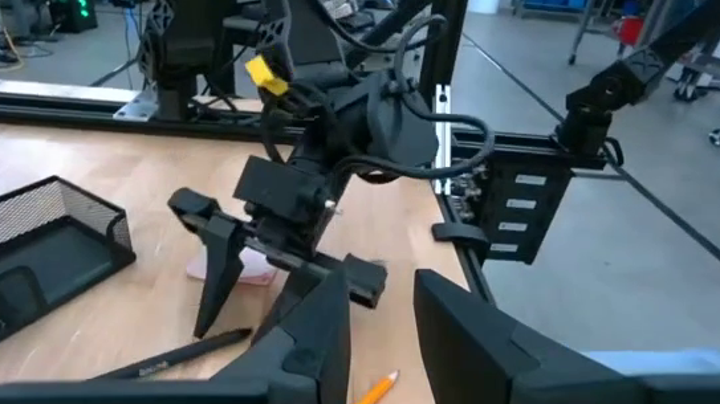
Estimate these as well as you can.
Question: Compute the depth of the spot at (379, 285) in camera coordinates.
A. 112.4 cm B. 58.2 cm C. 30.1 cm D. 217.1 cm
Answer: C.

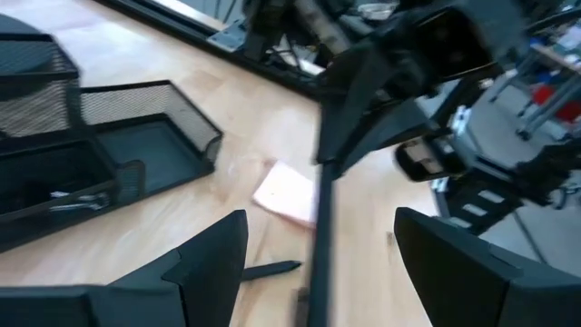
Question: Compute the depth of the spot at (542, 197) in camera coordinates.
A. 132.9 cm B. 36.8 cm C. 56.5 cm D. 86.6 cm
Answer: C.

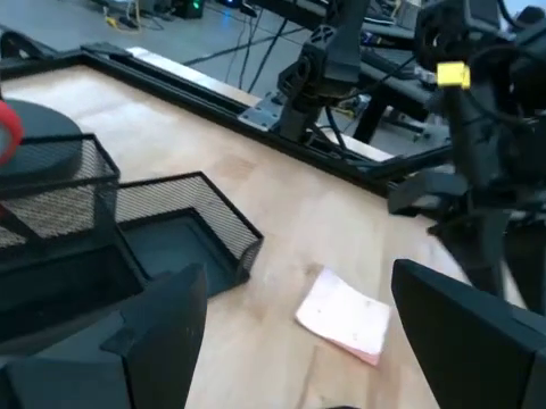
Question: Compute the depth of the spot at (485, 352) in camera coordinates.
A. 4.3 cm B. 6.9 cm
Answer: B.

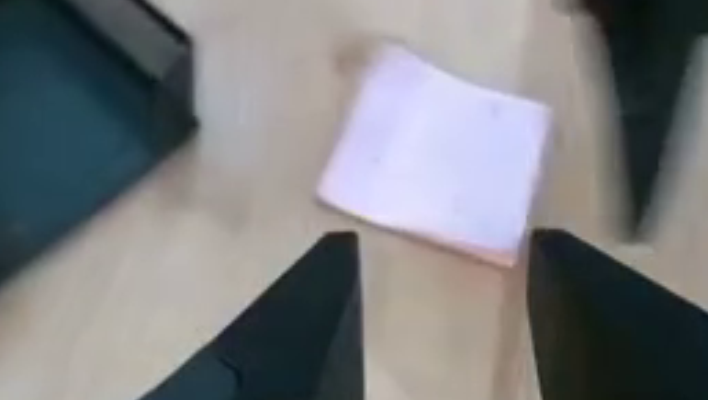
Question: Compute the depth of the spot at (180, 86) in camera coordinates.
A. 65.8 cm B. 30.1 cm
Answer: B.

